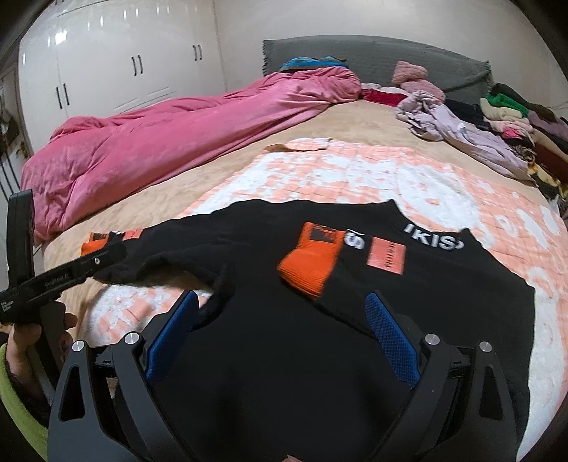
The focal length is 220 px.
When the pink duvet near (160, 142) and the grey headboard near (373, 57) are compared by camera distance, the farther is the grey headboard.
Measured from the camera, the surface at (100, 256) is 14.7 cm away.
The z-distance from the camera to the surface at (439, 101) is 66.9 cm.
Relative to the camera, the surface at (204, 65) sits at a depth of 187.3 cm.
Measured from the camera, the farther of the surface at (449, 107) and the surface at (147, 387) is the surface at (449, 107).
The distance between the lens and the surface at (323, 282) is 20.0 cm.
Relative to the camera, the surface at (242, 53) sits at a depth of 186.2 cm.
As the crow flies, the pink duvet near (160, 142) to the grey headboard near (373, 57) is 180.4 cm.
